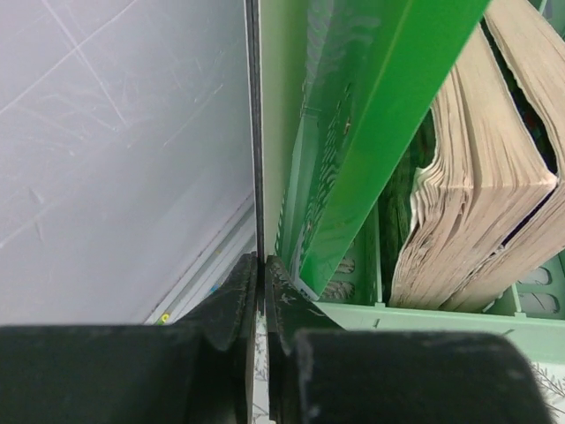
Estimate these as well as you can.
Along the camera's viewing axis, pixel (52,79) is 8.1 inches out.
Along the camera's viewing axis, pixel (87,319) is 12.5 inches out.
Along the camera's viewing axis, pixel (28,70) is 7.6 inches out.
Along the camera's viewing axis, pixel (474,59) is 7.2 inches out.
